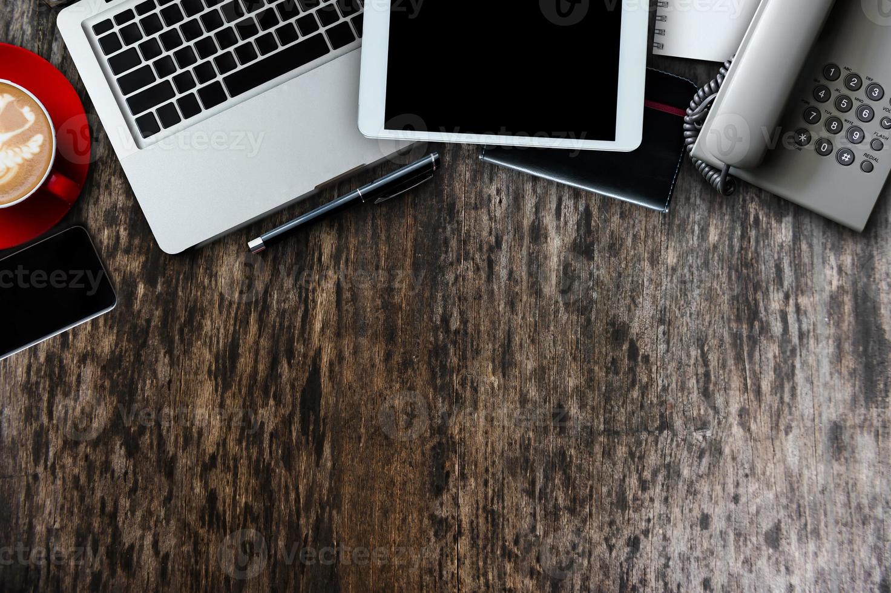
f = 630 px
### What's the actual width across the telephone keypad seen at 836,118? Give it in cm.
About 6.9 centimetres.

### In three-dimensional space, how far apart are the coiled phone cord seen at 696,127 and the telephone keypad seen at 836,118? Give it in cm.
About 9.5 centimetres.

### How wide is the coiled phone cord where the fingers would close on it? Give it in cm.
About 1.4 centimetres.

### longest dimension the black pen
Give it in cm.
About 16.2 centimetres.

### Estimate the camera's range to the coiled phone cord. Give it in cm.
About 47.2 centimetres.

### From the black keyboard key seen at 275,65, how far is the black leather notebook seen at 619,168? Give it in cm.
About 27.8 centimetres.

